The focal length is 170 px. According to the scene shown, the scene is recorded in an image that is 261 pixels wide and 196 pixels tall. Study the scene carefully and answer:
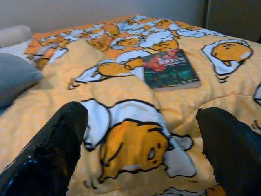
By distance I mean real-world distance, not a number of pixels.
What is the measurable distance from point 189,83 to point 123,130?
216mm

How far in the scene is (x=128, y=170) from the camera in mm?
318

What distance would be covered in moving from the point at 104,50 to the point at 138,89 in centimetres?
39.9

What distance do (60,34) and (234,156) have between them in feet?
4.399

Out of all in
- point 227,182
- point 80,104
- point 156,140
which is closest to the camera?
point 227,182

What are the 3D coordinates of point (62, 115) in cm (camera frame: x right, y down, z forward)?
(-3.3, 0.9, 7.9)

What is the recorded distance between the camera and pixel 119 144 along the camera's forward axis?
31.0cm

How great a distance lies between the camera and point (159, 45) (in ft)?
2.133

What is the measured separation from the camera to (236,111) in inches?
14.77

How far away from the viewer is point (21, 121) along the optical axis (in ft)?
1.204

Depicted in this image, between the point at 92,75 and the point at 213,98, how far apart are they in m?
0.311

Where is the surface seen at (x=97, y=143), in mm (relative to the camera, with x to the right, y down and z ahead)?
(-63, 91, 316)

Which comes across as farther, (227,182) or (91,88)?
(91,88)

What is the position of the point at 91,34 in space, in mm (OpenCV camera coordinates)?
(-248, -390, 1045)

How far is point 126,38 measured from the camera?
835mm

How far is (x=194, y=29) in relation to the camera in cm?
74.5

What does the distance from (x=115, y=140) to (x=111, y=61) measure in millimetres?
288

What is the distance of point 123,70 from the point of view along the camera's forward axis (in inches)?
18.23

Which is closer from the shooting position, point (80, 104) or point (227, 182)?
point (227, 182)

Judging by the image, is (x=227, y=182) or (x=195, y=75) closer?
(x=227, y=182)

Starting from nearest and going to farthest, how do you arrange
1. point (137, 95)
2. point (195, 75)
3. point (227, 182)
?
point (227, 182) → point (137, 95) → point (195, 75)

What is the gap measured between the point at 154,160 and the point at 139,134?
61 millimetres

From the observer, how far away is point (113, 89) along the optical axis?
0.396 meters
